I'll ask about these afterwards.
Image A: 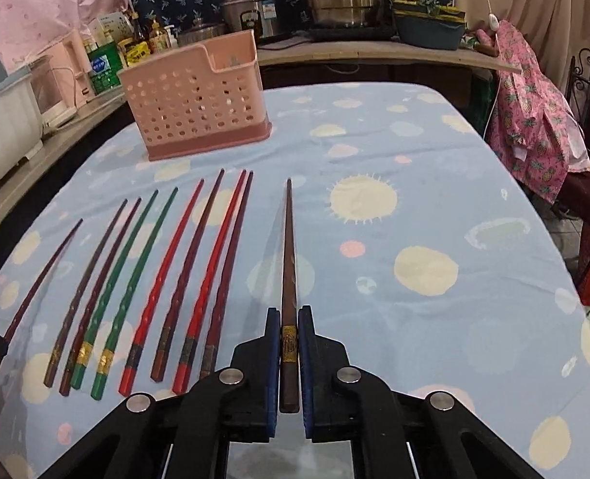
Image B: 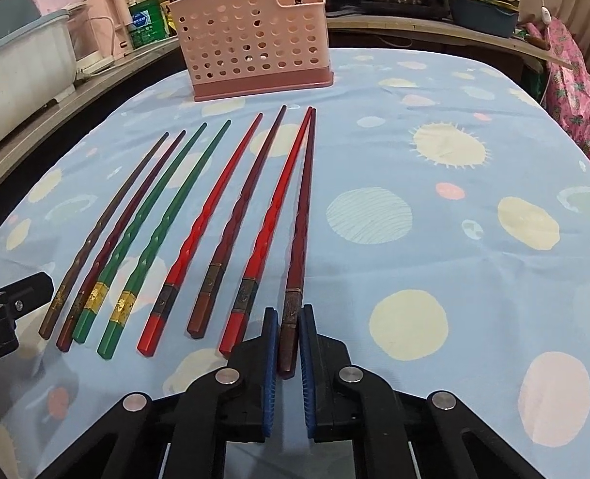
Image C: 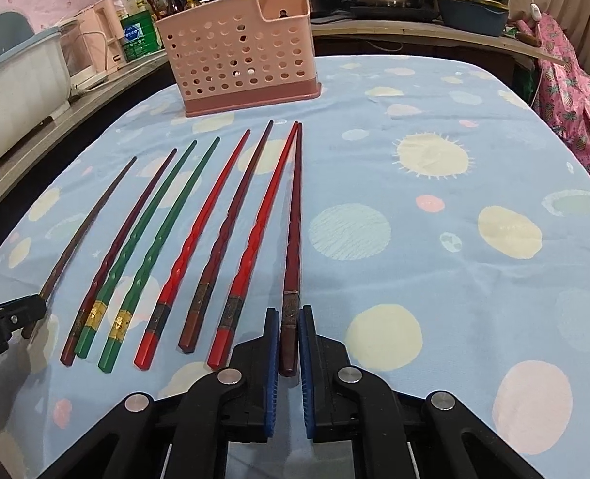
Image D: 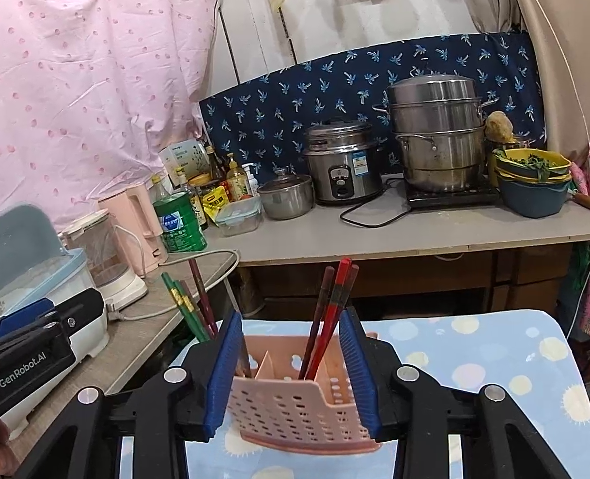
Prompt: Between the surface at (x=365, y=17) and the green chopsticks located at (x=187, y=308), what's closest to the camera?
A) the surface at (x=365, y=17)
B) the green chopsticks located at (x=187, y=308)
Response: B) the green chopsticks located at (x=187, y=308)

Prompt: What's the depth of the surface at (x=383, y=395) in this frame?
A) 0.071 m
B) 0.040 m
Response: A) 0.071 m

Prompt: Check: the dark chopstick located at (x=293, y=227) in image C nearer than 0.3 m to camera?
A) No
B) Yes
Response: B) Yes

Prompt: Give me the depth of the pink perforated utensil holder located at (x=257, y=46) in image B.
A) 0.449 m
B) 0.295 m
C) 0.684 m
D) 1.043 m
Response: B) 0.295 m

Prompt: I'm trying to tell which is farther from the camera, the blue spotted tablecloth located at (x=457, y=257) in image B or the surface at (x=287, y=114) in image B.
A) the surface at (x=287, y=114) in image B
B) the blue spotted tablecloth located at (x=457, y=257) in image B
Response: A) the surface at (x=287, y=114) in image B

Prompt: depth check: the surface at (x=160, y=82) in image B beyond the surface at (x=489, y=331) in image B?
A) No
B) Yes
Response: B) Yes

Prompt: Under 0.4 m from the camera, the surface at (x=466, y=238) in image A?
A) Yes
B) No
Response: A) Yes

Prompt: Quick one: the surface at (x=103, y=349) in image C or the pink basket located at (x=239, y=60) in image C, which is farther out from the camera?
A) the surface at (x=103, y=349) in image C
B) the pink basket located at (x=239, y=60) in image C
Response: B) the pink basket located at (x=239, y=60) in image C

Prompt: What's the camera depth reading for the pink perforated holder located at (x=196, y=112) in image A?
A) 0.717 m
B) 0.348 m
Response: B) 0.348 m

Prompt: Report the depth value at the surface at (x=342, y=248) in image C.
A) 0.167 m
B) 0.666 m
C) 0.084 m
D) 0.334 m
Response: A) 0.167 m

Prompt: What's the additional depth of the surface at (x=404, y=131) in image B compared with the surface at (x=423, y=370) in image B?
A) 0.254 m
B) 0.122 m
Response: B) 0.122 m

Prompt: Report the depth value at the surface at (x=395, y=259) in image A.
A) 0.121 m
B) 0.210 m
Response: B) 0.210 m

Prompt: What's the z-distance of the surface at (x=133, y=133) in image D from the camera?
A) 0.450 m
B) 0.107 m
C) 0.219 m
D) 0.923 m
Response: D) 0.923 m

